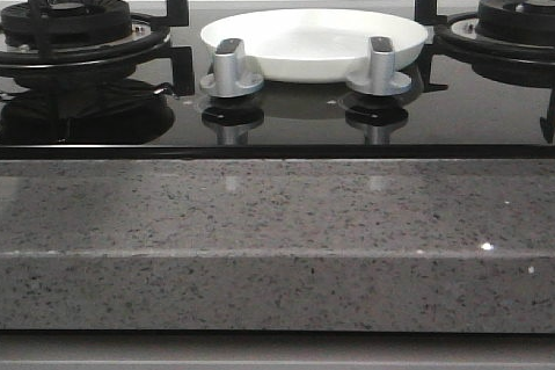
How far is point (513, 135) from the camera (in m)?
0.856
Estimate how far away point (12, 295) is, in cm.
24.1
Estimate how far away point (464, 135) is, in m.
0.850
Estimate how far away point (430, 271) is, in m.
0.233
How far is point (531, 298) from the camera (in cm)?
23.7
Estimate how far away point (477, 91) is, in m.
0.828
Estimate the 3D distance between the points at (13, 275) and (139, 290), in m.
0.053
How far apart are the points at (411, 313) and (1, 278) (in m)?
0.173
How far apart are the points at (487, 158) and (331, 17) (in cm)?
28.1
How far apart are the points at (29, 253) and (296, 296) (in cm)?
11.1
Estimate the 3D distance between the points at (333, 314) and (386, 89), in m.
0.154
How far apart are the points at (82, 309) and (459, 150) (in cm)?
20.3
